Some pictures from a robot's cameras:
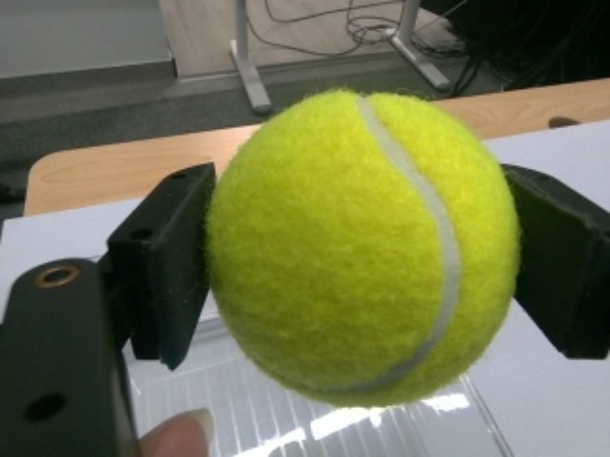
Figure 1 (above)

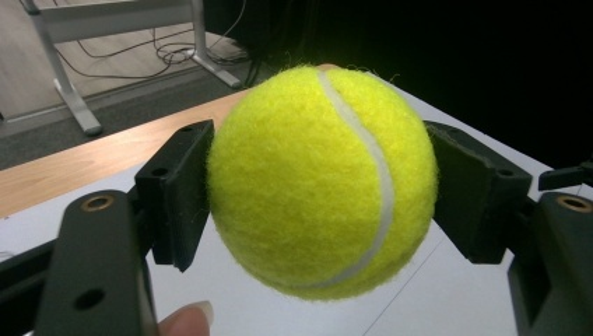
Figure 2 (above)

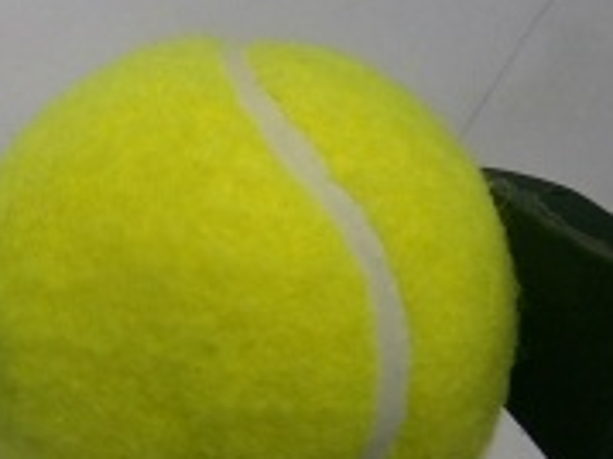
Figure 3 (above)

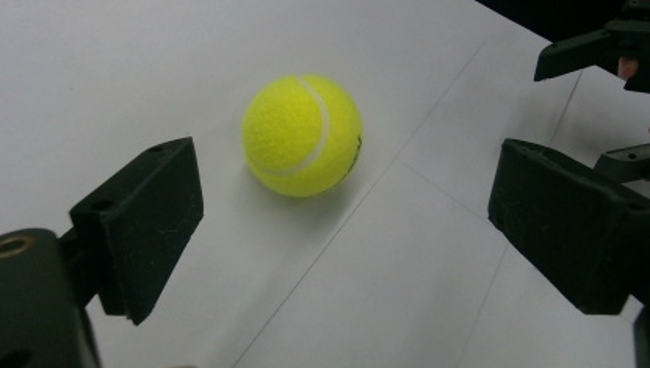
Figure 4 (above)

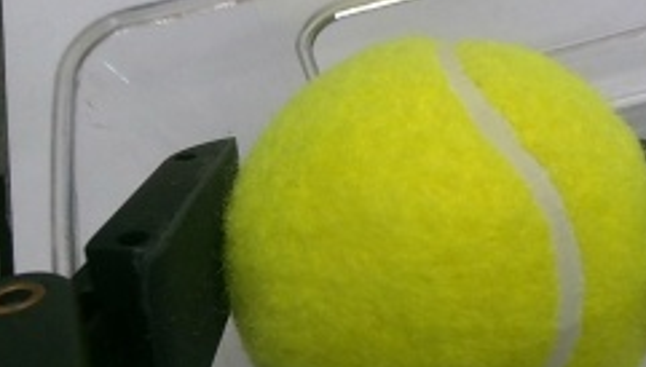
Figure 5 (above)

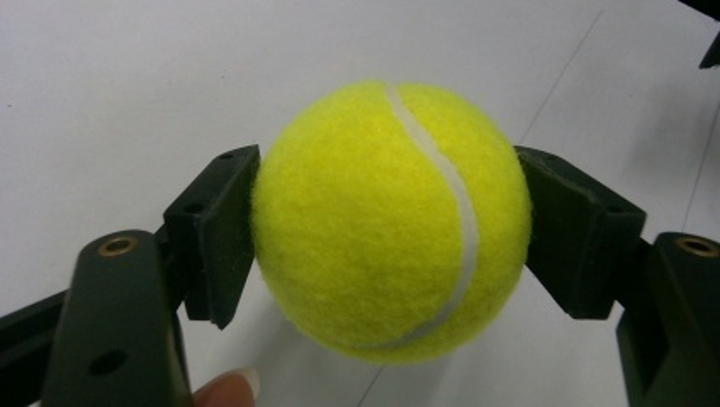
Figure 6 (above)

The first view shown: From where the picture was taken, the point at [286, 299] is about eight centimetres away.
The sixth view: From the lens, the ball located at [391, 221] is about seven centimetres away.
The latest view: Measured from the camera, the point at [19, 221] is fourteen centimetres away.
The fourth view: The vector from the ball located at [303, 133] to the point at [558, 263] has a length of eleven centimetres.
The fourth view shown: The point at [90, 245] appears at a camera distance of six centimetres.
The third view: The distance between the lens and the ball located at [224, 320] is seven centimetres.
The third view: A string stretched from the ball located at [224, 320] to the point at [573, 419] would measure five centimetres.
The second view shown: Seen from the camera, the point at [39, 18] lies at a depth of one hundred thirty centimetres.
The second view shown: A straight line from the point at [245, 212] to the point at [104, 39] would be two hundred sixty-one centimetres long.
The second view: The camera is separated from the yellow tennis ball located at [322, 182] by seven centimetres.
